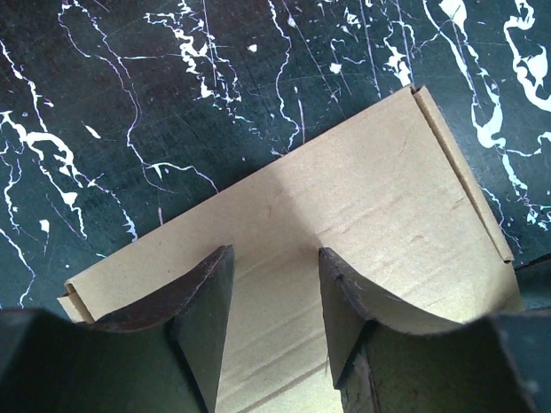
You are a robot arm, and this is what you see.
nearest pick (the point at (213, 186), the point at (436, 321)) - the point at (436, 321)
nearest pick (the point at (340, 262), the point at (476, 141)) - the point at (340, 262)
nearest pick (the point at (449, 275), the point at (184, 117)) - the point at (449, 275)
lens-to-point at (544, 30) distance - 21cm
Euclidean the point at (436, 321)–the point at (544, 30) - 23cm
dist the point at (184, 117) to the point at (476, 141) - 17cm
